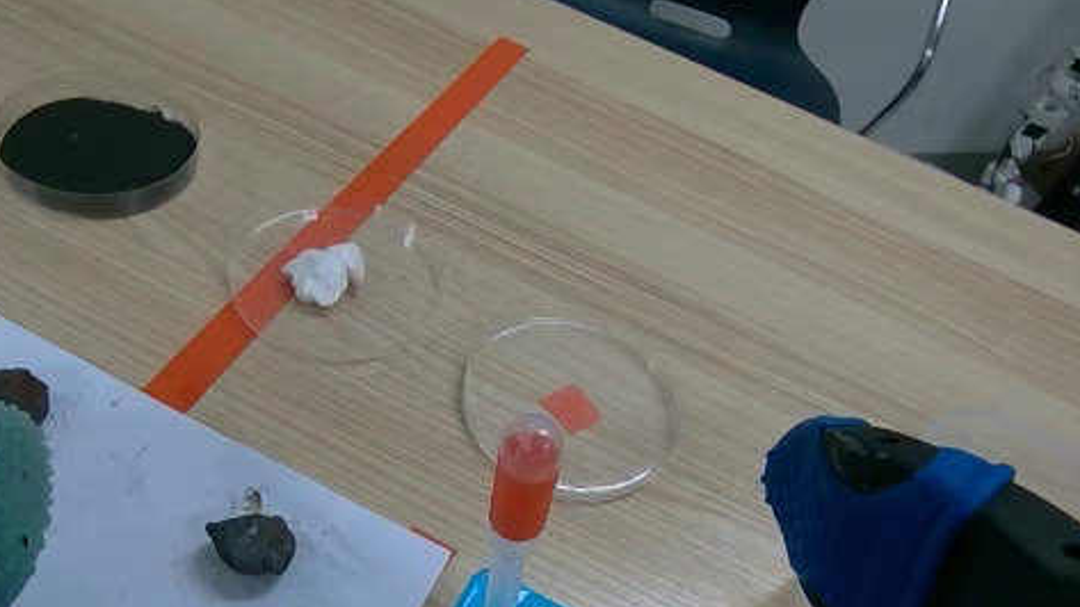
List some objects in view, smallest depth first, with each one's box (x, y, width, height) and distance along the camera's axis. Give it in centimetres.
- dark rock: [205, 513, 92, 62], 29.6 cm
- white cotton ball: [283, 249, 66, 59], 37.5 cm
- clear petri dish: [461, 317, 219, 185], 38.1 cm
- white cotton ball: [327, 242, 38, 46], 38.5 cm
- clear petri dish: [228, 205, 215, 158], 39.4 cm

